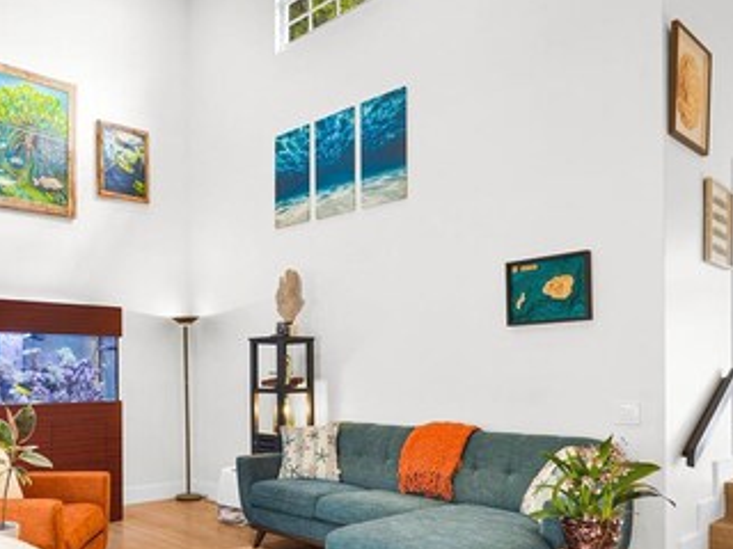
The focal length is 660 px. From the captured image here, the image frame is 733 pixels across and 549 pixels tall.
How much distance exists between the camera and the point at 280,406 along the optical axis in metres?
5.18

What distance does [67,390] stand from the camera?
16.6ft

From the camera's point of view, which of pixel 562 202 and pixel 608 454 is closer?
pixel 608 454

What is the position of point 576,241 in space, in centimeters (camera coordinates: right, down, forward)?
(118, -17, 429)

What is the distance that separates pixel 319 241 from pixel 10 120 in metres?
2.88

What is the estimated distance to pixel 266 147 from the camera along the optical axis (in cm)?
621

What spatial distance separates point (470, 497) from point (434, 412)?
85 centimetres

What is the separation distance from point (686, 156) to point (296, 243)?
283cm

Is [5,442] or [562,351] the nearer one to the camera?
[5,442]

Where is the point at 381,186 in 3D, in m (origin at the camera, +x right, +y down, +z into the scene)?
(0.07, -0.64, 5.27)

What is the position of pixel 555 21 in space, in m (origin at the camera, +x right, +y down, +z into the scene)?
(1.07, -1.49, 4.55)

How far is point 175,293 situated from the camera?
660 centimetres

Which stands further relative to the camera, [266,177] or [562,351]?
[266,177]

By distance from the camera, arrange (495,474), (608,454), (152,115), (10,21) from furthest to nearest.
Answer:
(152,115) > (10,21) > (495,474) > (608,454)

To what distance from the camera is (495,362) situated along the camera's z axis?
4510 mm

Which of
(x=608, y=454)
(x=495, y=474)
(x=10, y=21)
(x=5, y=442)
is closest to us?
(x=5, y=442)

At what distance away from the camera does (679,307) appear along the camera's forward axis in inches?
162

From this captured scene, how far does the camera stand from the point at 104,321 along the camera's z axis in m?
5.34

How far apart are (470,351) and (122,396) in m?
3.40

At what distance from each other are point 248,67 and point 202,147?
912mm

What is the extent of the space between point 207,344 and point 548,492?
3.88 m

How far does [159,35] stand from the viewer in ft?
22.7

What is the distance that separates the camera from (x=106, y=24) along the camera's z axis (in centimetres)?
641
